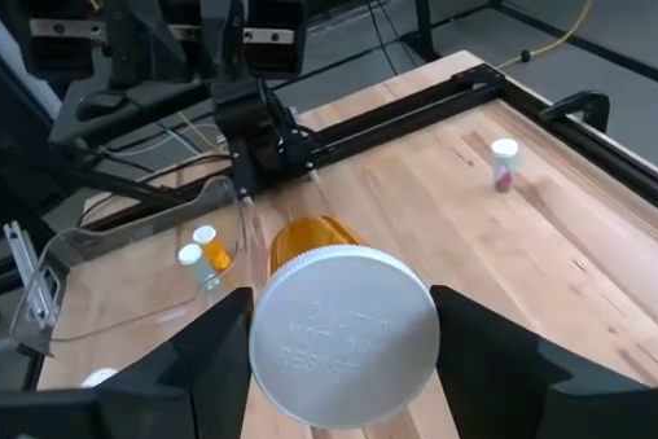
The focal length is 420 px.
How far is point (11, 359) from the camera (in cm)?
175.3
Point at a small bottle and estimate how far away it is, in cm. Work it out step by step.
Pixel: (507, 148)
Edge pixels: (504, 139), (504, 192)
Apparent size = 192 − 139 = 53 px
Physical size ≈ 6.4 cm
Depth = focal length × physical size / apparent size = 420 × 6.4 / 53 = 50.7 cm
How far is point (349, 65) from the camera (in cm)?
283.2
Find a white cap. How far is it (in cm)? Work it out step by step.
Pixel: (345, 325)
Edge pixels: (250, 336), (438, 336)
Apparent size = 438 − 250 = 188 px
Physical size ≈ 4.1 cm
Depth = focal length × physical size / apparent size = 420 × 4.1 / 188 = 9.2 cm
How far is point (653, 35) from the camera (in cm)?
213.2
